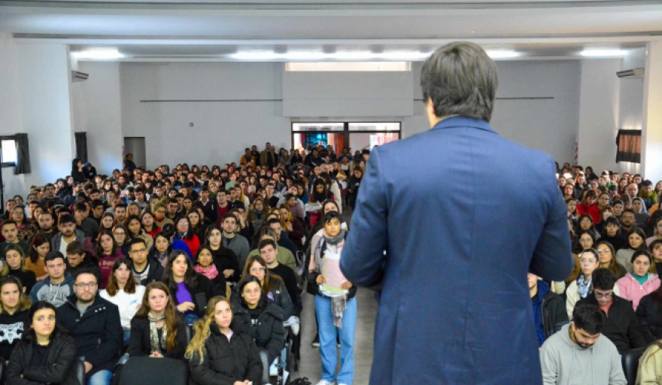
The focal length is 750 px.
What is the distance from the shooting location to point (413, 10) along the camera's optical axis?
40.1ft

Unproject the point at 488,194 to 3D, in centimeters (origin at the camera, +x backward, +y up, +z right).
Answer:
(-141, 0, 30)

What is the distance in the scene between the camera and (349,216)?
15734mm

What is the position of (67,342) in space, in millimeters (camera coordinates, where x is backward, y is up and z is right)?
(-4895, -977, -1716)

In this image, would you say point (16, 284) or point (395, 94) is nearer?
point (16, 284)

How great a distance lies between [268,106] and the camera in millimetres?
24078

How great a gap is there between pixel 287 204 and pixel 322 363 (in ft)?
16.1

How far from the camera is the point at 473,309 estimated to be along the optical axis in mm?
1444

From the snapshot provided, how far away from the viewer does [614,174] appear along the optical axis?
54.0ft

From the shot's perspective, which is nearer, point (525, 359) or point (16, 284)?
point (525, 359)

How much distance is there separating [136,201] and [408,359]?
11243mm

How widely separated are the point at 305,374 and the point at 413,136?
543cm

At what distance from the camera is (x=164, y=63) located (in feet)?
76.9

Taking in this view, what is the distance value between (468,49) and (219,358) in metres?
3.90

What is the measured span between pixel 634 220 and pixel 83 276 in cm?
685

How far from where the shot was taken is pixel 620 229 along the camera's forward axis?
29.2ft

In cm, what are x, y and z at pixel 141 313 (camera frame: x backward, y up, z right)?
(-539, -87, -136)

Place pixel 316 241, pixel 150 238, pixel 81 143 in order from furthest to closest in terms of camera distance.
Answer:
pixel 81 143
pixel 150 238
pixel 316 241

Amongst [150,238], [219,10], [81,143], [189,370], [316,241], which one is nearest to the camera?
[189,370]

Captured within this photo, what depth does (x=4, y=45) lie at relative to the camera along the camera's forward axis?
15562 mm

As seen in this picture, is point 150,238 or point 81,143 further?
point 81,143

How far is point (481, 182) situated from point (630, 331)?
15.2 ft

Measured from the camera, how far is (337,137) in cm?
2448
